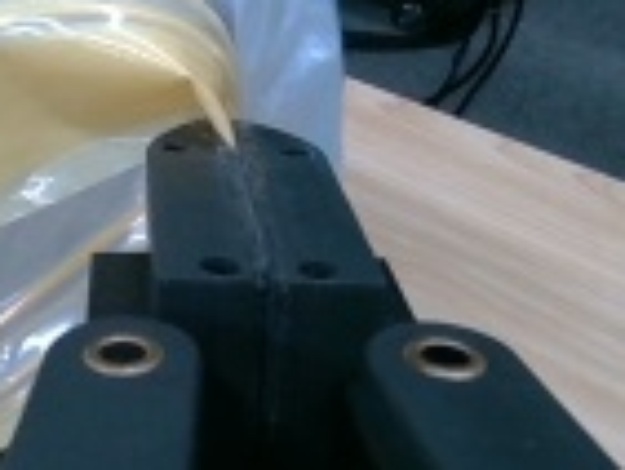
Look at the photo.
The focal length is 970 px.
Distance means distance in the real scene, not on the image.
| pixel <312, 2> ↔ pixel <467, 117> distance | 1.373 m |
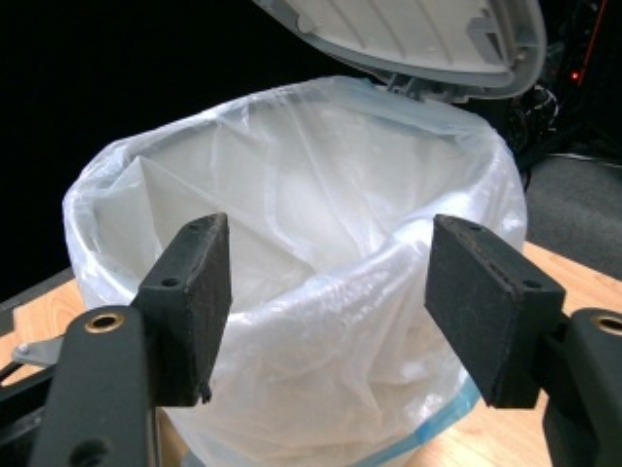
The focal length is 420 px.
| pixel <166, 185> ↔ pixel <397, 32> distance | 0.163 m |
